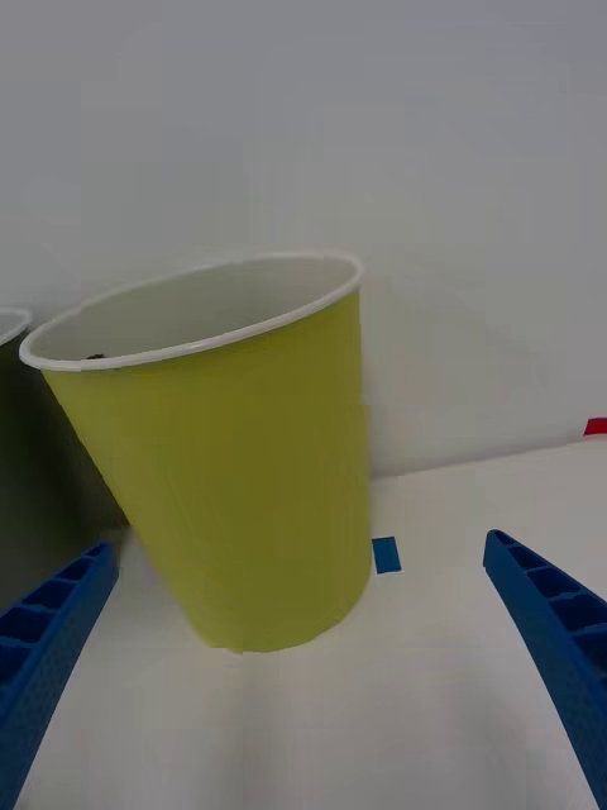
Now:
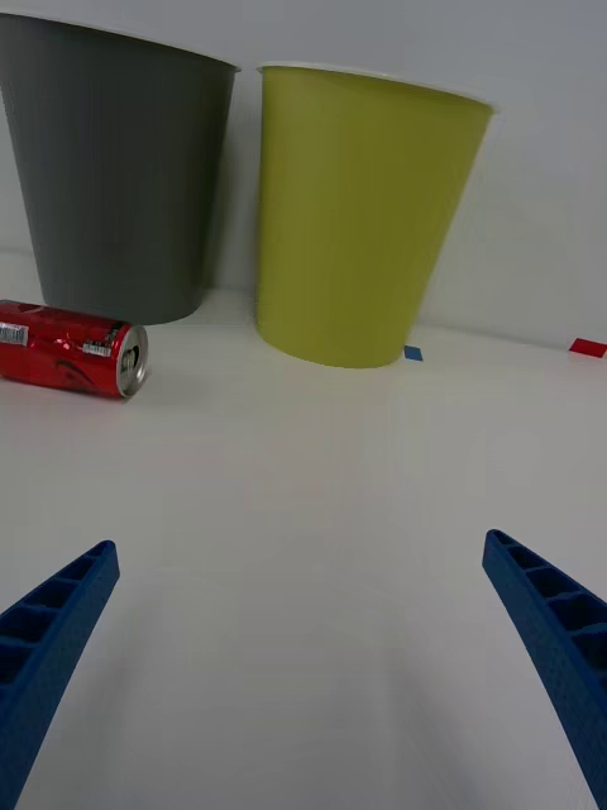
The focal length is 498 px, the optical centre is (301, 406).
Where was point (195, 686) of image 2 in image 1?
out of view
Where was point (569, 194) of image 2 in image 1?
[511, 278]
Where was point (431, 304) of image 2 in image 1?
[394, 449]
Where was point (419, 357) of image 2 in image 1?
[394, 559]
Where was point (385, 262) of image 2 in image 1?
[288, 533]
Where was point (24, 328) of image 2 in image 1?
out of view
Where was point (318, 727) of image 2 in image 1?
out of view
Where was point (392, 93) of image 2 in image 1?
[182, 369]
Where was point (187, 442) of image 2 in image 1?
out of view
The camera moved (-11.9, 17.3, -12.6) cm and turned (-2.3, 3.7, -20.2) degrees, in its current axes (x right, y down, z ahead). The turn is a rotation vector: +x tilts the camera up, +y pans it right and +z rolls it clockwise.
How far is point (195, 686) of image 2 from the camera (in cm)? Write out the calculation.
In image 1: out of view, so can't triangulate
Depth by eye ≈ 18.6 cm
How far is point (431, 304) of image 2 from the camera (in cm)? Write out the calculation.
In image 1: (394, 449)
Lens distortion: small
Corrected for the turn = (394, 449) rotated by (2.3, -3.7, 20.2) degrees = (345, 453)
Shift in y = 453 - 304 = 149 px
Pixels from centre = 453 - 406 = 47 px
Depth = (focal length × move down - pixels from centre × move ahead) / shift = (498 × 17.3 - 47 × (-12.6)) / 149 = (8615.4 - (-592.2)) / 149 = 9207.6 / 149 = 61.8 cm
